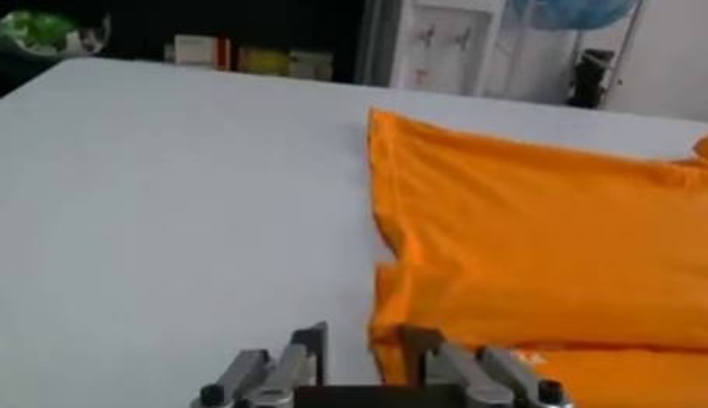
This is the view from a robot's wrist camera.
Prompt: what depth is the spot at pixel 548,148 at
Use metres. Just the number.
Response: 0.447

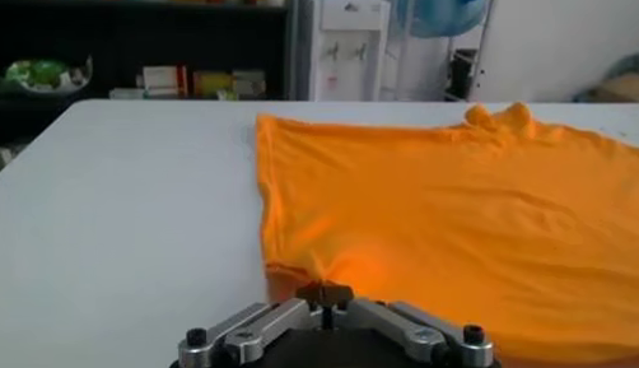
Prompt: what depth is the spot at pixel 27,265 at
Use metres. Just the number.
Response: 0.323

